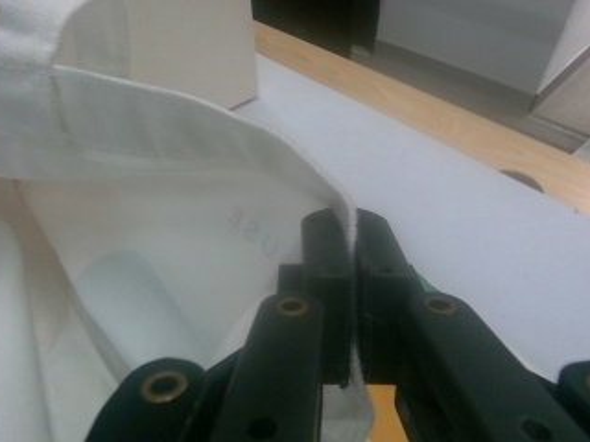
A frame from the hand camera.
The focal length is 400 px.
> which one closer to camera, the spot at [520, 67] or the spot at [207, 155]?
The spot at [207, 155].
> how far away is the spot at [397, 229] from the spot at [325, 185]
19.2 centimetres.
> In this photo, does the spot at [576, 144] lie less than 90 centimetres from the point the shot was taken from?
No.
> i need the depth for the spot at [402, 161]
35.1 centimetres.
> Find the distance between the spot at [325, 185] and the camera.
11.6 centimetres.
